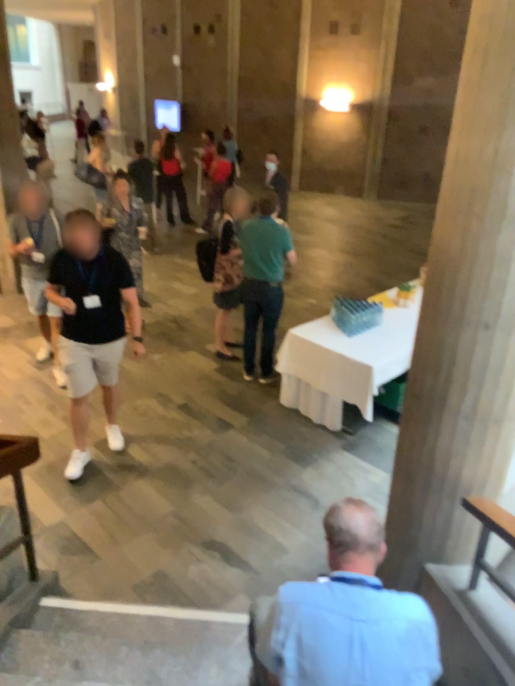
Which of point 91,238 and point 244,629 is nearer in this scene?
point 244,629

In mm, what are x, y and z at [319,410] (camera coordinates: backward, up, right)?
(-4672, -622, 523)

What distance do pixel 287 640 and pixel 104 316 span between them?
2.73 meters

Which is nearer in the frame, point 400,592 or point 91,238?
point 400,592

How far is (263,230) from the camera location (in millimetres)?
4828

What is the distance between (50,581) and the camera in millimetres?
2996

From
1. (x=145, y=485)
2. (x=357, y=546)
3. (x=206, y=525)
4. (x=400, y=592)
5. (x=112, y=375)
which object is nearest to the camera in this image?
(x=357, y=546)

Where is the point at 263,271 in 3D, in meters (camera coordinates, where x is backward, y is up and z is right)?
(-4.92, 0.57, 0.06)

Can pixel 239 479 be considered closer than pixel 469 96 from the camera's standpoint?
No

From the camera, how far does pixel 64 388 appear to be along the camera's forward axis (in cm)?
411

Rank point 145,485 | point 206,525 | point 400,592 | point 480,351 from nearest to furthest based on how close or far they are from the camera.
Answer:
1. point 480,351
2. point 400,592
3. point 206,525
4. point 145,485

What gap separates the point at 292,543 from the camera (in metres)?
3.48

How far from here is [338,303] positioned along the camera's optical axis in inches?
193

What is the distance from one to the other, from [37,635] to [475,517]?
79.1 inches

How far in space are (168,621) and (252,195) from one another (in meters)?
3.45

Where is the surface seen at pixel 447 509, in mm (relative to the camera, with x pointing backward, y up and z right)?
(-2646, -821, 904)

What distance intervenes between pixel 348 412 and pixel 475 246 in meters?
2.74

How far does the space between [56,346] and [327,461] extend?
84.8 inches

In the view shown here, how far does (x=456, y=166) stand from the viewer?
2096 millimetres

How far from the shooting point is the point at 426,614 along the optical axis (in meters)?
1.80

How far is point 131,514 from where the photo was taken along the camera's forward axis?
143 inches

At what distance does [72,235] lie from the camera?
12.5 ft

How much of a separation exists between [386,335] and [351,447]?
3.24 feet
